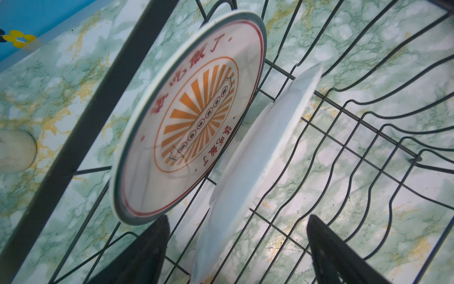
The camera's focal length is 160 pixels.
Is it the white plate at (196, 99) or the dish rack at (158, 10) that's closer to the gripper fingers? the white plate
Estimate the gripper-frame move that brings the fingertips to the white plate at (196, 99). left by 28 mm, up by 55 mm and forward by 53 mm
